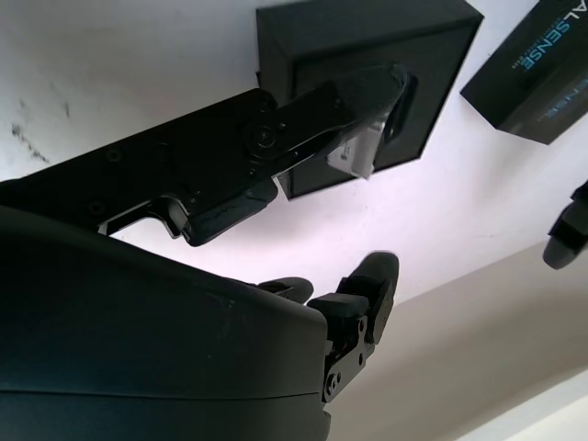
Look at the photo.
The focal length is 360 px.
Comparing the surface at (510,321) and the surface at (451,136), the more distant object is the surface at (510,321).
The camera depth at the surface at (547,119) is 245 millimeters.
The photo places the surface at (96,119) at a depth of 162 millimeters.
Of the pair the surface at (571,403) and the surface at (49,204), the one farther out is the surface at (571,403).
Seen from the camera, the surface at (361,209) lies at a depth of 335 millimeters.
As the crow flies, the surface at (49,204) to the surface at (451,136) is 288 millimeters.
